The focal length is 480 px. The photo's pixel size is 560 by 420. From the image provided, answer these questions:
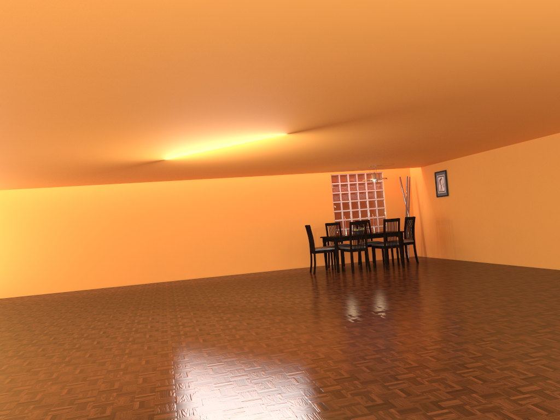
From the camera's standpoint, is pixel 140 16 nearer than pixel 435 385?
Yes

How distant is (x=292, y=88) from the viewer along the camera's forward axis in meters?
3.06

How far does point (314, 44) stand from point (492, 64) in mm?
1230

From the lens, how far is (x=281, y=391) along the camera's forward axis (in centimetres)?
252

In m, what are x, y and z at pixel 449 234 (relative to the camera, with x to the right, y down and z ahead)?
(2.96, 0.44, 8.49)

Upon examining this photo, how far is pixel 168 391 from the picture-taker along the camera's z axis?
2.66m

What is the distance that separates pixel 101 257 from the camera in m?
8.24

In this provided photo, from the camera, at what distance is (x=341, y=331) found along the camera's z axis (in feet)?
12.3

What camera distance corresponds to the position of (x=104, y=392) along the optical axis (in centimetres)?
273

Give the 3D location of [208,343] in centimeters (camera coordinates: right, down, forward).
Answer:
(-54, 102, 369)

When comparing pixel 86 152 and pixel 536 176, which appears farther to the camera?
pixel 536 176

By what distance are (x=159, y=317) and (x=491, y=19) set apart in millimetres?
4063

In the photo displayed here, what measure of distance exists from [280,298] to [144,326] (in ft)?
5.39

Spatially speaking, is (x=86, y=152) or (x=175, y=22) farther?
(x=86, y=152)

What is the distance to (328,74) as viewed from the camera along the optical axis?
9.28ft

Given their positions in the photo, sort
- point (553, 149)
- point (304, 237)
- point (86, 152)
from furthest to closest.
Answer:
point (304, 237)
point (553, 149)
point (86, 152)

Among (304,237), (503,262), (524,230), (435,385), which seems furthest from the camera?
(304,237)

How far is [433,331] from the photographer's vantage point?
3518mm

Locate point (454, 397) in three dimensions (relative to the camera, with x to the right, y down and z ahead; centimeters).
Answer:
(82, 87, 226)

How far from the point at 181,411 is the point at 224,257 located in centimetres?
639

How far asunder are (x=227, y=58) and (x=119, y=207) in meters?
6.47

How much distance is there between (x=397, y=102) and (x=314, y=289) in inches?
123

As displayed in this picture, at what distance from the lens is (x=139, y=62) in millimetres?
2378
